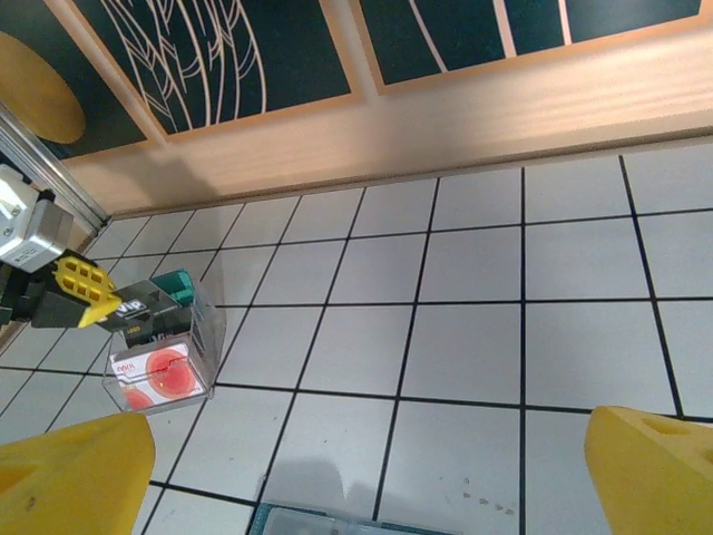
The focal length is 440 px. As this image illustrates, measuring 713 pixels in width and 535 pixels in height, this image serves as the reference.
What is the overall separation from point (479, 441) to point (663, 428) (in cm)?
26.9

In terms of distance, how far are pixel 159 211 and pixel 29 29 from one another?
11.94 inches

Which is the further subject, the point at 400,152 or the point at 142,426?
the point at 400,152

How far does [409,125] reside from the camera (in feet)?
1.82

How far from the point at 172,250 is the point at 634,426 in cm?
66.7

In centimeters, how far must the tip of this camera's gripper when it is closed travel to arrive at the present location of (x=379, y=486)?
26.7

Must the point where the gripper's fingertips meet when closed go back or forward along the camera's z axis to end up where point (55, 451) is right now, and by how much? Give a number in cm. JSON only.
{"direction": "back", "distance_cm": 2.0}

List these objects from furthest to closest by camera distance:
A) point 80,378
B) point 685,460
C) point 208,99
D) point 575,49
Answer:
1. point 208,99
2. point 80,378
3. point 575,49
4. point 685,460

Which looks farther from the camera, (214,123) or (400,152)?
(214,123)

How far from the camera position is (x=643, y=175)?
17.40 inches

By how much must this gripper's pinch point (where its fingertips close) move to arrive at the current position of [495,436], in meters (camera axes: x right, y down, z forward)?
(0.101, 0.087, 0.231)

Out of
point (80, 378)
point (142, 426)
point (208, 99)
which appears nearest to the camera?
point (142, 426)

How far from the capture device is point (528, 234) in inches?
17.42

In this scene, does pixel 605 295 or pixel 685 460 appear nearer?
pixel 685 460

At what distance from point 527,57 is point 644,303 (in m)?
0.28

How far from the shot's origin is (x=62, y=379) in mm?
539

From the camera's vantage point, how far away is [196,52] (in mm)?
552

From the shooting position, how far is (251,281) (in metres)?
0.54

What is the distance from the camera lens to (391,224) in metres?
0.52

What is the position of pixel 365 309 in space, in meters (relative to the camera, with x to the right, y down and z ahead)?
(0.010, 0.038, 0.450)

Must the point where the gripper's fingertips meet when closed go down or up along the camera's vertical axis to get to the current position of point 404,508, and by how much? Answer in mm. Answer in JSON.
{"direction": "down", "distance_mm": 134}

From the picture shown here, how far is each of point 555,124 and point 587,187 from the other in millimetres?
98

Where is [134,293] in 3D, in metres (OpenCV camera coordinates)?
(-0.212, 0.021, 0.417)

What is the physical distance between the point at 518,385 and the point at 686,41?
37.0 centimetres

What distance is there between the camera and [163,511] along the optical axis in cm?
37.4

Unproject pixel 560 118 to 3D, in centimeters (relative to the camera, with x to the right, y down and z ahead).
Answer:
(23.4, -17.6, 50.0)

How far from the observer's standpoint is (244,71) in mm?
555
